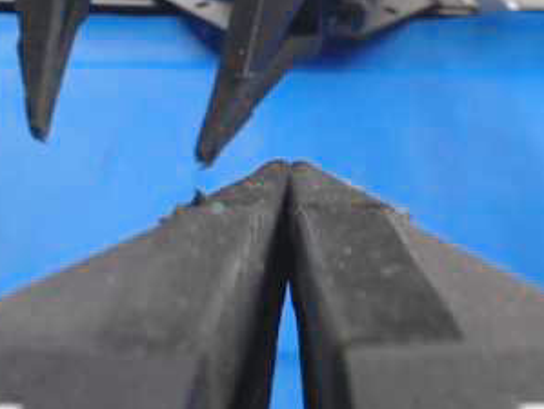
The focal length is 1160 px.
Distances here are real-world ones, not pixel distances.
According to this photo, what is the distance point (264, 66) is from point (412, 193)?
258mm

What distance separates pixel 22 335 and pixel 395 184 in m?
0.561

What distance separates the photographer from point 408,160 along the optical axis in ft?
2.083

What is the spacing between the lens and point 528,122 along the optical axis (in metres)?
0.675

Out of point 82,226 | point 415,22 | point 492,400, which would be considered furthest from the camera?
point 415,22

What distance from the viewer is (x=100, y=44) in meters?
0.731

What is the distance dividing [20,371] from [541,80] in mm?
687

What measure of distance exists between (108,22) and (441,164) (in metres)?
0.254

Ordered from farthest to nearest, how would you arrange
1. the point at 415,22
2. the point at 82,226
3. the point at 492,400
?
the point at 415,22 > the point at 82,226 > the point at 492,400

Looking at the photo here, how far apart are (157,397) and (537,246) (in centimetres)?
54.7

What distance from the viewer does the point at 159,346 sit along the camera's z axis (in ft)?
0.202

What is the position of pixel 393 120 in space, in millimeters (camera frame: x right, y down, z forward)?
(70, -48, 666)

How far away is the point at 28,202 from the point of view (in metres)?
0.592

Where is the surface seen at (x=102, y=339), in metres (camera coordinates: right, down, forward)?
(-0.009, 0.007, 0.062)

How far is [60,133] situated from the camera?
644 millimetres

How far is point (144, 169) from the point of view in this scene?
620 mm

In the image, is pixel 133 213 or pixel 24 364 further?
pixel 133 213

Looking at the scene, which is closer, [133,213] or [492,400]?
[492,400]

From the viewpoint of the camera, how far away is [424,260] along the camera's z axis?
0.077m

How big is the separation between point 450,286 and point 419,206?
0.535 metres

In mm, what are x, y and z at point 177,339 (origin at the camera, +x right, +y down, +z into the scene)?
(-5, 7, 63)

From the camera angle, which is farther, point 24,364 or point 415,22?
point 415,22

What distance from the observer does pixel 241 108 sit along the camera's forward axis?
36.6 cm
